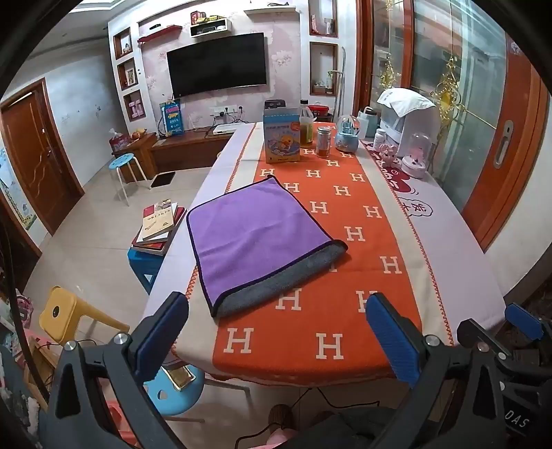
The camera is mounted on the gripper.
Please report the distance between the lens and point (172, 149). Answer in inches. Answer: Approx. 82.9 inches
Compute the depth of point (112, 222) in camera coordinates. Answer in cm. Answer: Approx. 172.6 centimetres
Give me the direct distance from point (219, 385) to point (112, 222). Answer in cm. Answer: Approx. 191.6 centimetres
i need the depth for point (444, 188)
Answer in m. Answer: Approx. 0.776 metres
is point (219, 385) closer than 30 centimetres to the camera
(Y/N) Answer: N
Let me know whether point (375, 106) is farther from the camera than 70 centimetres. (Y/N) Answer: Y
